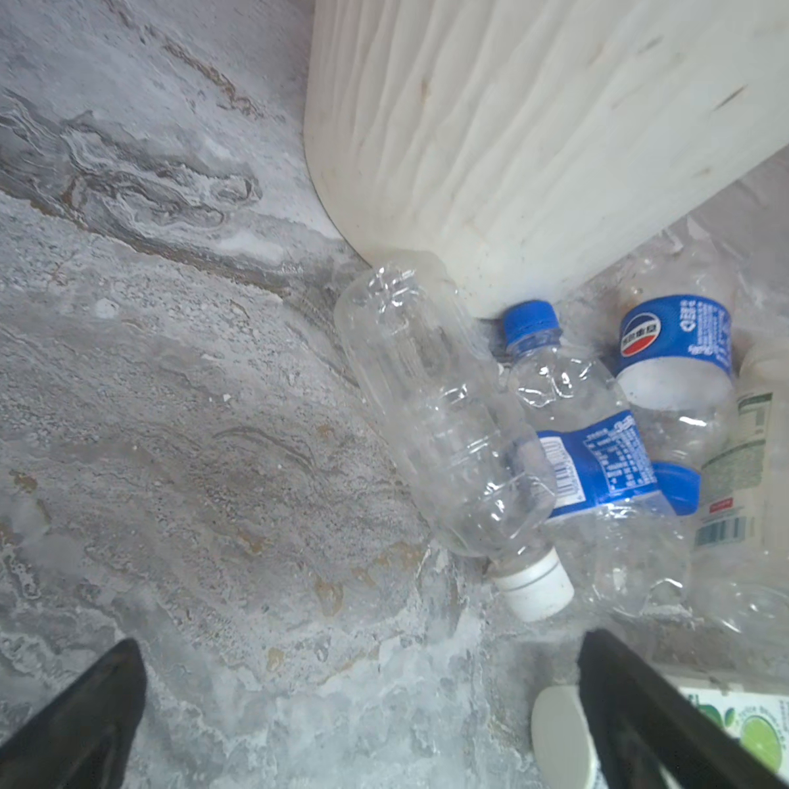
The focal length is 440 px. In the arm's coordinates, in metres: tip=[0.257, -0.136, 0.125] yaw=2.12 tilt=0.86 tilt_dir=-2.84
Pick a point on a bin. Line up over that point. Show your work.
Bin: pixel (496, 135)
Spot straight below the gripper: (285, 623)
Offset right in the picture ≈ 0.054 m
Offset up in the picture ≈ 0.161 m
Picture right, in the arm's axes = (cos(yaw), sin(yaw)) = (cos(2.12), sin(2.12)) = (-0.522, 0.853)
Picture up, in the arm's axes = (-sin(yaw), cos(yaw)) = (-0.853, -0.522)
Move = offset right × picture right + offset up × picture up = 0.054 × (-0.522, 0.853) + 0.161 × (-0.853, -0.522) = (-0.166, -0.038) m
Target = tip + move = (0.257, -0.136) + (-0.166, -0.038) = (0.091, -0.174) m
Length of the move = √((-0.166)² + (-0.038)²) = 0.170 m
Lined up to begin with (within 0.02 m)? 0.170 ≥ 0.02, so no
